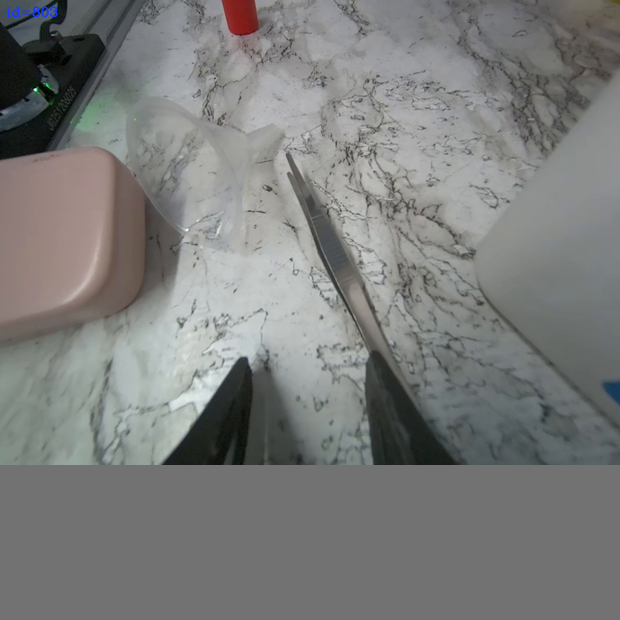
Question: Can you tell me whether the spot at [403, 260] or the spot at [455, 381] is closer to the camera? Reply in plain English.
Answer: The spot at [455, 381] sits closer.

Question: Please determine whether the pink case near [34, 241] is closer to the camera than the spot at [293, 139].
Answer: yes

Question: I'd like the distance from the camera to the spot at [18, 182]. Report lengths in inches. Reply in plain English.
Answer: Close to 4.0 inches.

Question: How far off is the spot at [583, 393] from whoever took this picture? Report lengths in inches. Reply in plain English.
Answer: The camera is 3.8 inches from the spot at [583, 393].

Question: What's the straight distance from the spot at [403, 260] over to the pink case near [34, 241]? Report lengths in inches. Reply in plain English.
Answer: Around 5.9 inches.

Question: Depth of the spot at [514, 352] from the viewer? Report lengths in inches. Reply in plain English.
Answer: Approximately 4.1 inches.

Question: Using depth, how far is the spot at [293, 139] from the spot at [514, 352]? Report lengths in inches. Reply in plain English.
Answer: About 5.8 inches, straight-line.

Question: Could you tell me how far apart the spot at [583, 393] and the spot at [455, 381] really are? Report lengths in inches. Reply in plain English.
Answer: Straight line: 1.7 inches.

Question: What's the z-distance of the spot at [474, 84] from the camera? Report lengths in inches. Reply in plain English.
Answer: Roughly 7.4 inches.

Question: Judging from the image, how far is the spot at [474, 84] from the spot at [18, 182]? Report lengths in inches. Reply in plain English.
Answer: Roughly 10.5 inches.

